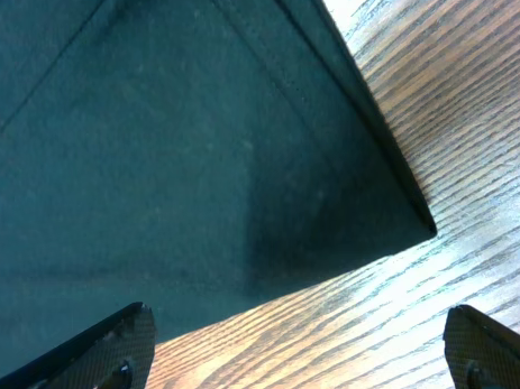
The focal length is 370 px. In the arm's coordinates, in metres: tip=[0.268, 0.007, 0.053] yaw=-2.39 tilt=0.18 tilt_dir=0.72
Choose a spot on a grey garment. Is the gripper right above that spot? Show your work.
Grey garment: at (173, 181)
Going straight down, the gripper lands at: (326, 213)
Error right in the picture ≈ -0.068 m
Error up in the picture ≈ 0.008 m
Picture right, in the arm's axes = (cos(yaw), sin(yaw)) = (cos(-2.39), sin(-2.39)) = (-0.731, -0.683)
Picture up, in the arm's axes = (-sin(yaw), cos(yaw)) = (0.683, -0.731)
Move = error right * picture right + error up * picture up = -0.068 * (-0.731, -0.683) + 0.008 * (0.683, -0.731) = (0.055, 0.041) m
New position = tip + move = (0.268, 0.007) + (0.055, 0.041) = (0.323, 0.048) m
Distance to move = sqrt(0.055^2 + 0.041^2) = 0.069 m
Lined up (within 0.02 m)? 0.069 >= 0.02, so no
